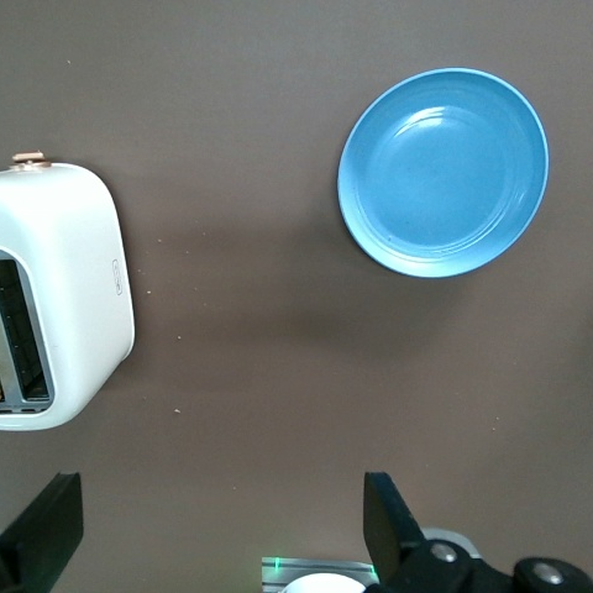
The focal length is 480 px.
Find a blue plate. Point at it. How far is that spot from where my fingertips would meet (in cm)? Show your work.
Where the fingertips would meet: pixel (224, 482), depth: about 16.4 cm
Blue plate: pixel (444, 163), depth: about 47.6 cm
Forward = object depth - fingertip depth = 47.6 - 16.4 = 31.2 cm
Right of the fingertips: about 19.9 cm
Down from the fingertips: about -20.0 cm
Distance = sqrt(forward^2 + right^2 + down^2) = sqrt(31.2^2 + 19.9^2 + (-20.0)^2) = 42.1 cm
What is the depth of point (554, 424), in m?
0.57
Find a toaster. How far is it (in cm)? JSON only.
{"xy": [30, 231], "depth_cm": 36.7}
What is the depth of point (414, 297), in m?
0.53
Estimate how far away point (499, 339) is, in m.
0.54
